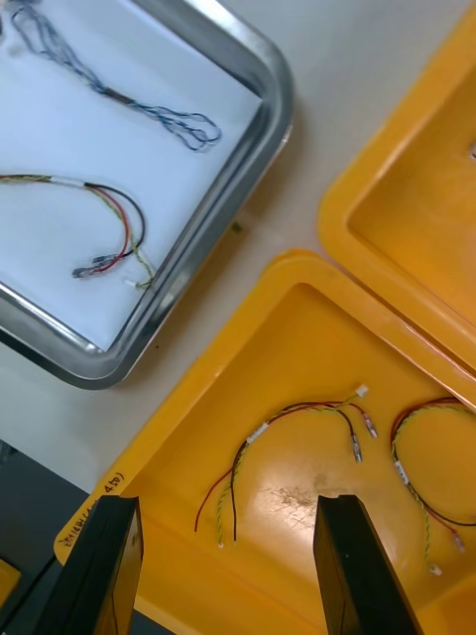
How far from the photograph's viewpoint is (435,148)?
0.238 m

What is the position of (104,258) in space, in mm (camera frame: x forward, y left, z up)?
(284, 91, 43)

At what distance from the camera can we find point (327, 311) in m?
0.279

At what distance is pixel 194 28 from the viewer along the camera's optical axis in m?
0.221

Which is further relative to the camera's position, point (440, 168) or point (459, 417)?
point (459, 417)

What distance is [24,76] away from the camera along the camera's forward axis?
9.82 inches

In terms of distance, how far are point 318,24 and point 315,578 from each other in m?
0.440

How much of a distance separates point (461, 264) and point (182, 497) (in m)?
0.293

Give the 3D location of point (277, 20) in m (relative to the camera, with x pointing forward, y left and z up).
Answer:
(0.227, -0.028, 0.175)

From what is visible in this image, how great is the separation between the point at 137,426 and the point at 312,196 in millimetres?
231

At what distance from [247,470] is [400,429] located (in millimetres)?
129

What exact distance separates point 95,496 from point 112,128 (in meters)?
0.253

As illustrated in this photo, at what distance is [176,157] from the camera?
256mm

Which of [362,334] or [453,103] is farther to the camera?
[362,334]

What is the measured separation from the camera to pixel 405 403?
29.6 centimetres

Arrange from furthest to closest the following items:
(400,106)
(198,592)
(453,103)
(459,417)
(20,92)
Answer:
1. (198,592)
2. (459,417)
3. (20,92)
4. (453,103)
5. (400,106)

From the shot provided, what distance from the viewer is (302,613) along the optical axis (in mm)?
380

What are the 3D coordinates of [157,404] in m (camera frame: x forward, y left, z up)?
(0.324, 0.060, -0.072)

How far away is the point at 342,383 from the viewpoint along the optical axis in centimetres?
29.6

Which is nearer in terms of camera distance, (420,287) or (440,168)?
(440,168)

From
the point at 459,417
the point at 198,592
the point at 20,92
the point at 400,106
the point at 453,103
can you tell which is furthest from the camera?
the point at 198,592

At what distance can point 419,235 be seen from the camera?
256 mm

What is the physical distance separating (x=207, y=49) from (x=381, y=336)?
0.642 ft
